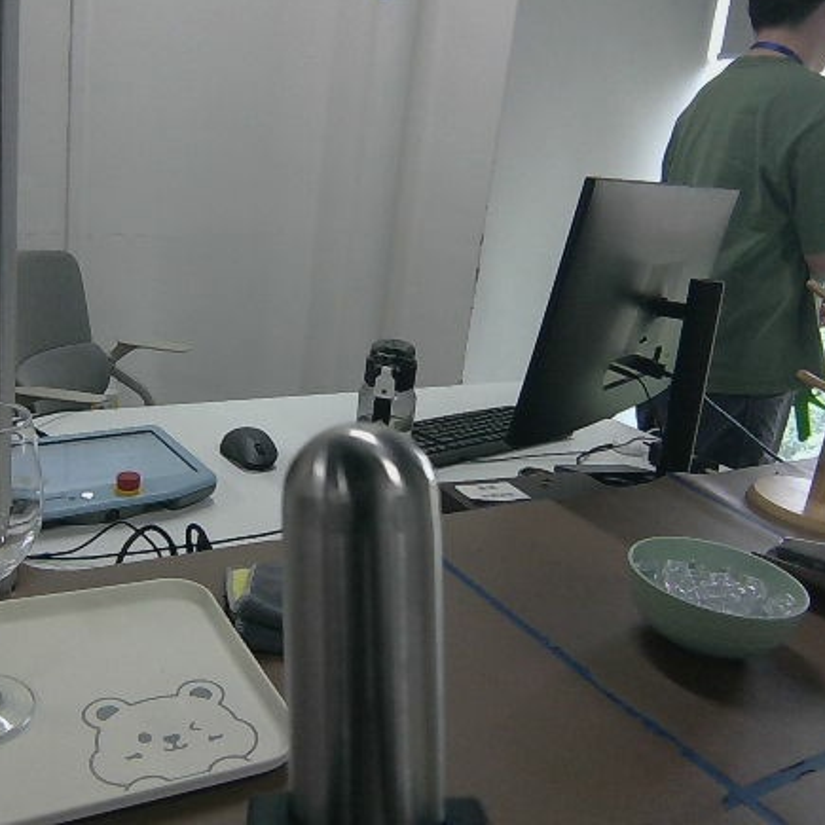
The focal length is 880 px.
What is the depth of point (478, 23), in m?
2.293
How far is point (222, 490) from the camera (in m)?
1.181
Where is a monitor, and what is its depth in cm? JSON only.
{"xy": [641, 238], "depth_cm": 106.7}
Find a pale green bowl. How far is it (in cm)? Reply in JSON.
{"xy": [706, 630], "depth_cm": 65.8}
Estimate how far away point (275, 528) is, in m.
1.081
